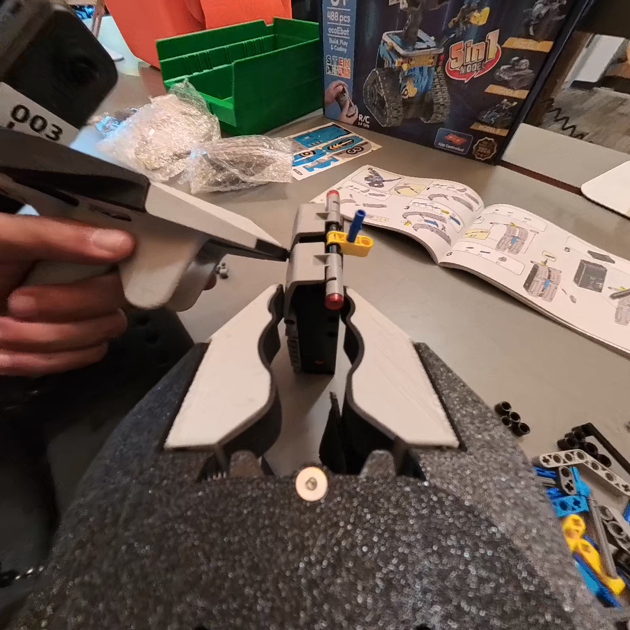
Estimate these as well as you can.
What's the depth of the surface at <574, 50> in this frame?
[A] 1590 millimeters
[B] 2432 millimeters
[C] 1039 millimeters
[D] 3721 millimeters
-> A
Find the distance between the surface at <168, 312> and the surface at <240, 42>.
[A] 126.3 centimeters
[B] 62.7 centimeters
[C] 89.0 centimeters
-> B
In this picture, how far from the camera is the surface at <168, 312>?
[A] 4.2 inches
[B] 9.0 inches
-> B
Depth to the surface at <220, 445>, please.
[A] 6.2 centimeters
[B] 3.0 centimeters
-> A
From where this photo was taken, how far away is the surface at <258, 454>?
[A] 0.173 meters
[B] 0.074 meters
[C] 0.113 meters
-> B
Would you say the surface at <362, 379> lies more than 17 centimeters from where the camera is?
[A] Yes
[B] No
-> B
